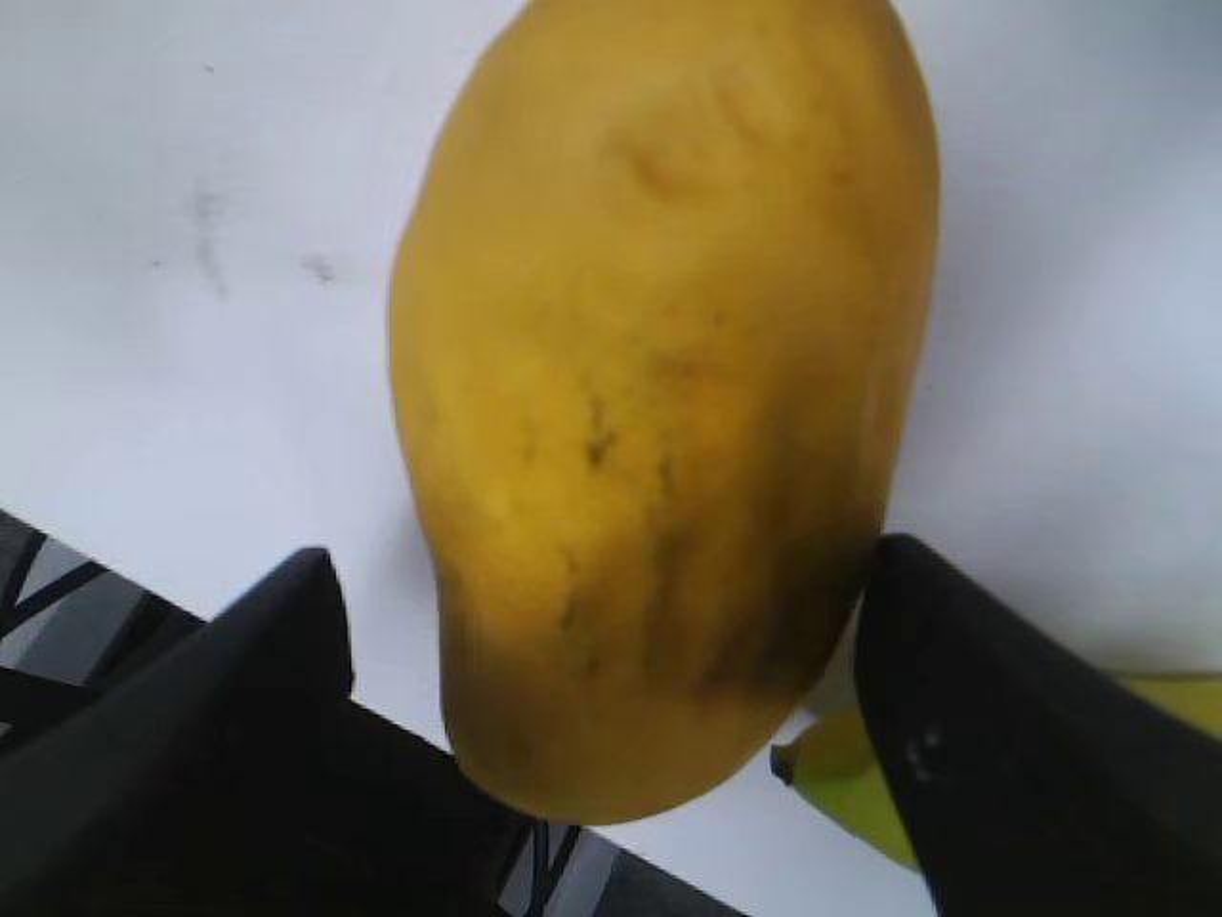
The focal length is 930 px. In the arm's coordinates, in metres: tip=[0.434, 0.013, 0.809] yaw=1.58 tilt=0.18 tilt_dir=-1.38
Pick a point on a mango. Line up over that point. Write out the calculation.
Mango: at (669, 383)
Going straight down, the gripper lands at: (606, 620)
Offset right in the image ≈ 0.007 m
Offset up in the image ≈ 0.039 m
Image right, in the arm's axes = (cos(yaw), sin(yaw)) = (cos(1.58), sin(1.58)) = (-0.009, 1.000)
Image up, in the arm's axes = (-sin(yaw), cos(yaw)) = (-1.000, -0.009)
Move = offset right · image right + offset up · image up = 0.007 · (-0.009, 1.000) + 0.039 · (-1.000, -0.009) = (-0.039, 0.007) m
Goal = tip + move = (0.434, 0.013) + (-0.039, 0.007) = (0.395, 0.020) m
Distance to move = √((-0.039)² + 0.007²) = 0.040 m
Lined up to begin with (within 0.02 m)? 0.040 ≥ 0.02, so no
